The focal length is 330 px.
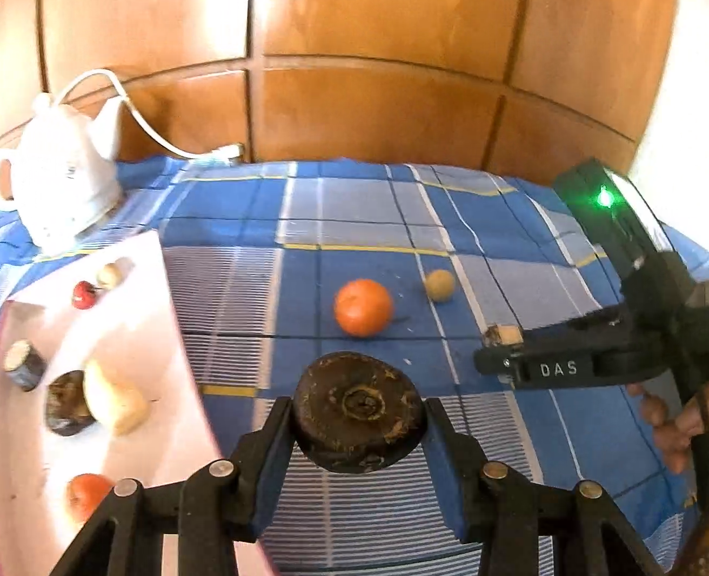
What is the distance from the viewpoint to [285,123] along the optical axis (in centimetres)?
44.8

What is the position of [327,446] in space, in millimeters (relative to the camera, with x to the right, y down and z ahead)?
(-8, 47, 90)

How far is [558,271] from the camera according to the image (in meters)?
0.334

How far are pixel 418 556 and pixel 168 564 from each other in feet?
0.437

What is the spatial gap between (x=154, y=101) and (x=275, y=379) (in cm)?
46.1

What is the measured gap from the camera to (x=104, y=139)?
0.929 ft

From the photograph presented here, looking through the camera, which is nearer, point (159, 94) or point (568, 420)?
point (568, 420)

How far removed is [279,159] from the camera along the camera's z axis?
0.486 metres

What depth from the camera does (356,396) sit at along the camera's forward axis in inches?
4.01

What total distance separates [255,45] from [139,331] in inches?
15.82

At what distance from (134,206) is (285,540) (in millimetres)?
416

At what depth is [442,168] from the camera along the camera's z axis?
0.487 m

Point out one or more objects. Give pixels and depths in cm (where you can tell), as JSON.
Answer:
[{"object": "pale pear-like fruit", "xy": [113, 401], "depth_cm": 14.5}, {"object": "orange fruit", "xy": [88, 491]}, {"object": "yellow fruit", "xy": [438, 285], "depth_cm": 27.0}, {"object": "pink tray", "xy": [180, 351], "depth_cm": 17.5}, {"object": "white kettle", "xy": [62, 184]}, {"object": "dark brown round fruit", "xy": [358, 408], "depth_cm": 9.9}]

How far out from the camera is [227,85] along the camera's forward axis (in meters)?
0.390

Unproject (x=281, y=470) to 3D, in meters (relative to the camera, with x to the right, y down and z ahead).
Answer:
(-0.021, 0.051, 0.082)

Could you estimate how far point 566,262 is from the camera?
13.82 inches

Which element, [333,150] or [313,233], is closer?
[313,233]

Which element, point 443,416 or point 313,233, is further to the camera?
point 313,233
